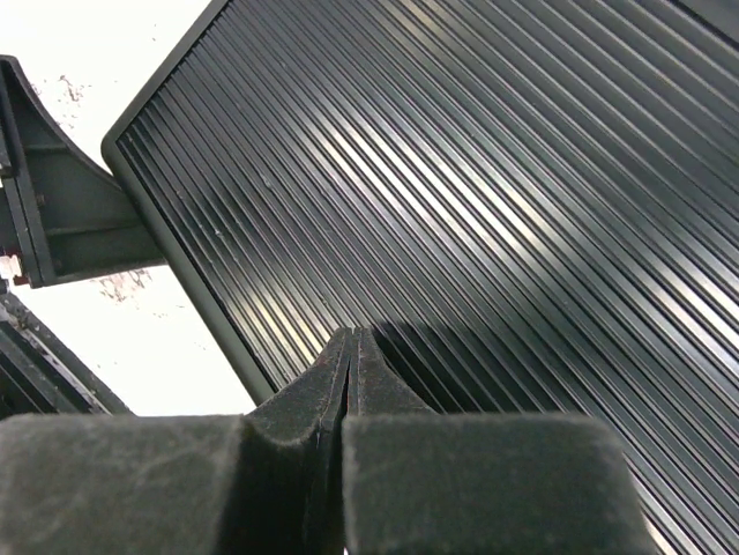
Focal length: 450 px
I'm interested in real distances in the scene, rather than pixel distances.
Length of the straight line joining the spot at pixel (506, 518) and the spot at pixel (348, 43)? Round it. roughly 21 centimetres
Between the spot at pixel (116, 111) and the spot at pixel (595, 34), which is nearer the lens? the spot at pixel (595, 34)
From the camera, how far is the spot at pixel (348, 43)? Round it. roughly 20 centimetres
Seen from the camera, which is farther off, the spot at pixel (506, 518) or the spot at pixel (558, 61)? the spot at pixel (558, 61)
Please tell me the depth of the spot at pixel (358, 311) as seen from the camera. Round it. roughly 18 centimetres
